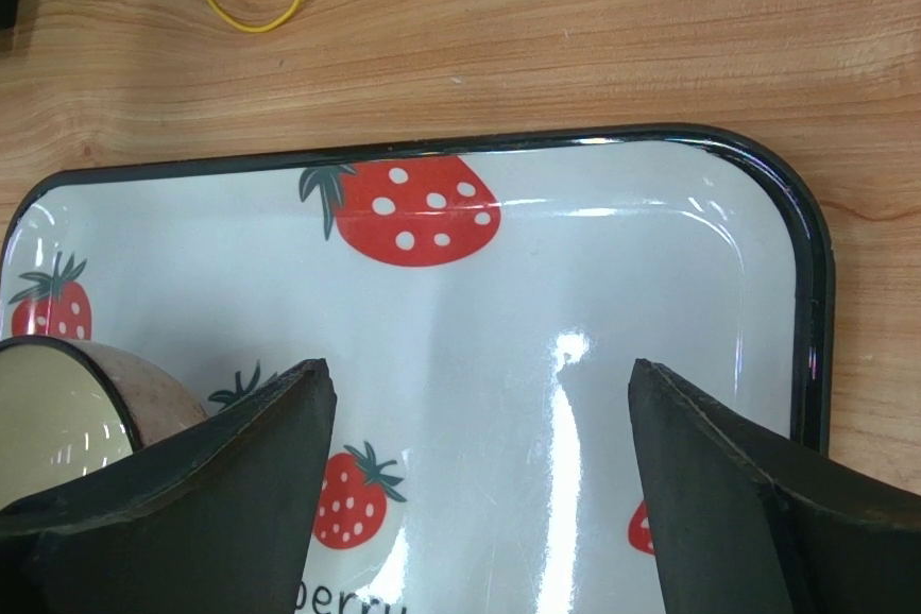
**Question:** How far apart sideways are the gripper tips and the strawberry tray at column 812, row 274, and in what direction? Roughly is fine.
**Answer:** right 8 centimeters

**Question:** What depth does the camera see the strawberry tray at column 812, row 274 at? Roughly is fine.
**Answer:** 17 centimeters

